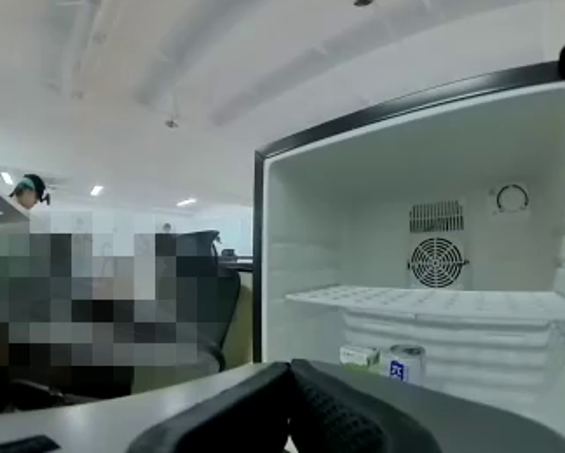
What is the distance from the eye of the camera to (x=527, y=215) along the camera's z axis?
297 mm

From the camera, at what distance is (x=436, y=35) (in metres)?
2.25

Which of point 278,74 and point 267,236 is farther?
point 278,74

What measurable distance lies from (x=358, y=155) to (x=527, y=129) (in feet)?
0.65

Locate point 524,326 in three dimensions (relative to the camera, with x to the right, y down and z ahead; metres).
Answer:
(0.351, 0.146, 0.284)

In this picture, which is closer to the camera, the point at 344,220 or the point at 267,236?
the point at 267,236

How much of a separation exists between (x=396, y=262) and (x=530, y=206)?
23.4cm

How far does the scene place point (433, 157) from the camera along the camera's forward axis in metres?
0.30

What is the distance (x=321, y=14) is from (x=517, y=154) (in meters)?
2.91

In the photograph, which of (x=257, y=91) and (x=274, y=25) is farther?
(x=257, y=91)

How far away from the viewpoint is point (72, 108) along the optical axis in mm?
3486

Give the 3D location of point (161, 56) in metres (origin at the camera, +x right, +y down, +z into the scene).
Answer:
(-1.605, -2.233, 2.957)

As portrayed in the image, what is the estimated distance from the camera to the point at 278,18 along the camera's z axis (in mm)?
2391

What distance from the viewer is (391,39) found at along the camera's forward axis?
7.831 feet

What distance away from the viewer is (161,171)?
4.28 m

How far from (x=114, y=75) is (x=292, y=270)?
4383 mm

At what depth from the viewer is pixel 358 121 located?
0.910ft
